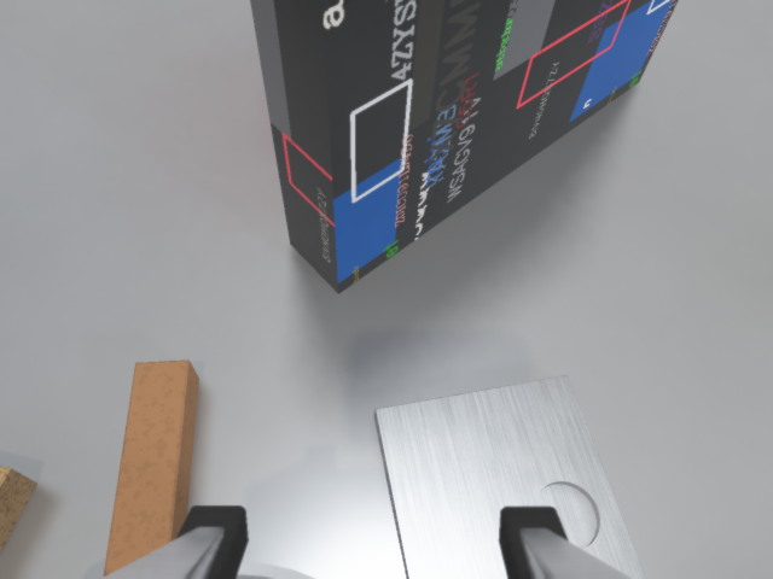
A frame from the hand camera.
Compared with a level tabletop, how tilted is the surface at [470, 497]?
about 0°
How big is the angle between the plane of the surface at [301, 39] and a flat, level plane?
about 90°
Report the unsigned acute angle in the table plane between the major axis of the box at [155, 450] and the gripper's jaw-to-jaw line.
about 85°
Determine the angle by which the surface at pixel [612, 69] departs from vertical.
about 0°
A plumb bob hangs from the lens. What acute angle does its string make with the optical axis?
about 32°
